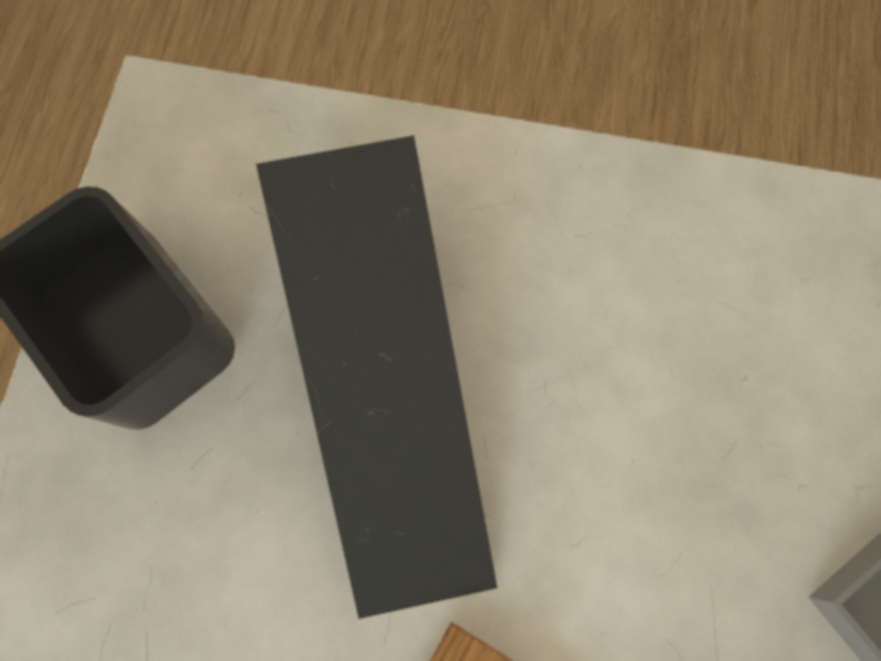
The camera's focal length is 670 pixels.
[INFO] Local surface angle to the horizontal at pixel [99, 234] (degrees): 90
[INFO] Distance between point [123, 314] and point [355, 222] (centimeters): 13.8
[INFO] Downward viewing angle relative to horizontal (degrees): 75
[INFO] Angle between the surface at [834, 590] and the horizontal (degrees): 89
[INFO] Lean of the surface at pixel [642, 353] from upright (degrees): 90
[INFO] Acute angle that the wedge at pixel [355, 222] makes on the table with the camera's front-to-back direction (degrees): 13
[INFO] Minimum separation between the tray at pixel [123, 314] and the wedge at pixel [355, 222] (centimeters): 3.7
